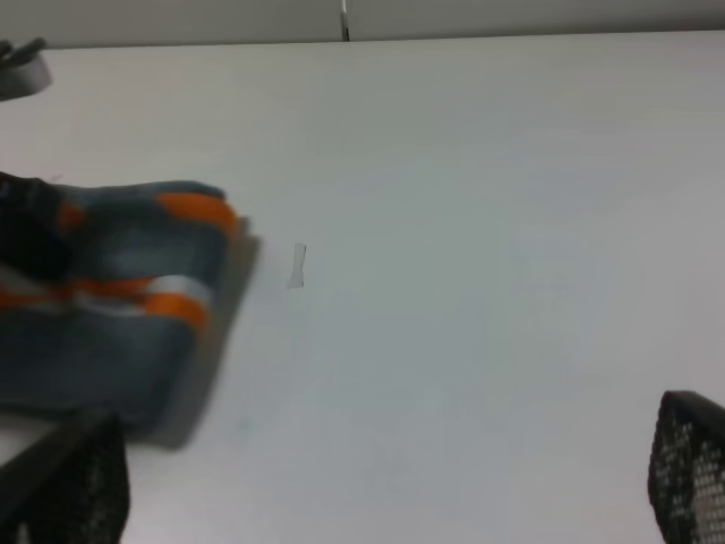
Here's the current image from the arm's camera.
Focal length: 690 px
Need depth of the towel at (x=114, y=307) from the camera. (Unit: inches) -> It's about 15.9 inches away.
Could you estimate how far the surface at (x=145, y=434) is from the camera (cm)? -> Estimated at 40.5 centimetres.
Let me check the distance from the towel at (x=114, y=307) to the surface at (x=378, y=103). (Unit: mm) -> Looks like 300 millimetres.
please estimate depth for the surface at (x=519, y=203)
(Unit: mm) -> Depth: 513 millimetres.
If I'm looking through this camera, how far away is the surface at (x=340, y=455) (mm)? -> 396 millimetres, roughly.
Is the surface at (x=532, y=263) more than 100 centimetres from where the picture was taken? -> no
